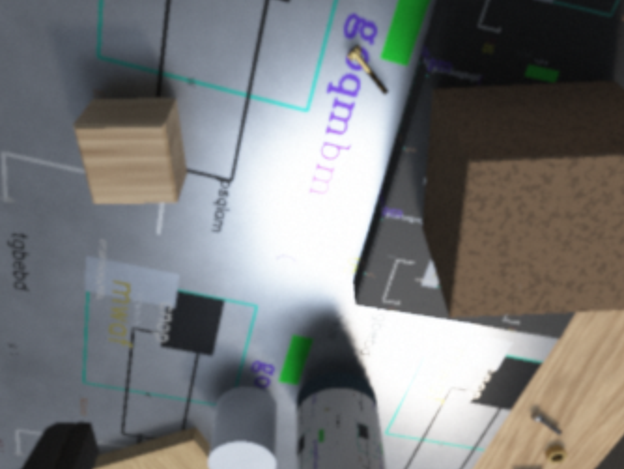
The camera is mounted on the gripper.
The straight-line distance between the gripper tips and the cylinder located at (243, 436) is 28.6 centimetres.
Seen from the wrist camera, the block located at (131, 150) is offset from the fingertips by 9.2 centimetres to the left.
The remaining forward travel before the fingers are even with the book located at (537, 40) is 21.0 centimetres.
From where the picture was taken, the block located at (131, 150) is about 26.8 centimetres away.
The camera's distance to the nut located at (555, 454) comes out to 45.5 centimetres.
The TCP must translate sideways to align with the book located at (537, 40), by 7.7 centimetres to the right.
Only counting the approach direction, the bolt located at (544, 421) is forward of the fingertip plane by 22.9 centimetres.
